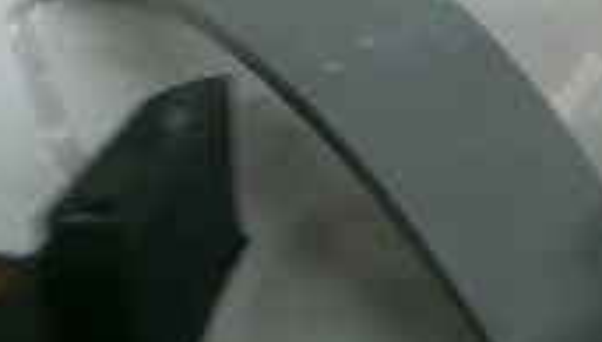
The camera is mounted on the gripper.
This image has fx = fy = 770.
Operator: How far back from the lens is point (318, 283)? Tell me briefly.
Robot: Seen from the camera, point (318, 283) lies at a depth of 12.6 cm.
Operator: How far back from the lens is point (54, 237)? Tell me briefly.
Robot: Seen from the camera, point (54, 237) lies at a depth of 6.8 cm.
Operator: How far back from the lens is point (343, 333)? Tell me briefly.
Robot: Seen from the camera, point (343, 333) lies at a depth of 12.3 cm.
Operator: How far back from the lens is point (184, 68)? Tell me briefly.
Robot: Seen from the camera, point (184, 68) lies at a depth of 14.1 cm.
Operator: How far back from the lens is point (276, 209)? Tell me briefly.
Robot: Seen from the camera, point (276, 209) lies at a depth of 13.1 cm.
